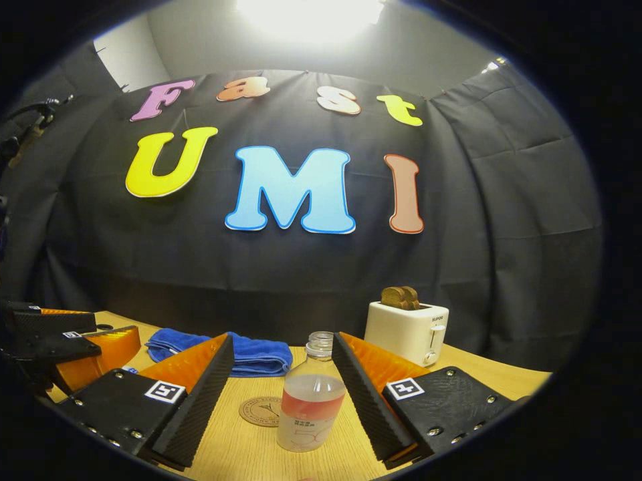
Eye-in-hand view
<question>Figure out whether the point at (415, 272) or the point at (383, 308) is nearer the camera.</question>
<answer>point at (383, 308)</answer>
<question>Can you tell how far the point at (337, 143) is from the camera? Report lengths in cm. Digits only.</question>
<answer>70.3</answer>
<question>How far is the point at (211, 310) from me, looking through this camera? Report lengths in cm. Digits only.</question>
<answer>51.2</answer>
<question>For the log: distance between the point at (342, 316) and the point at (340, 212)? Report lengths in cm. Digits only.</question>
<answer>33.5</answer>
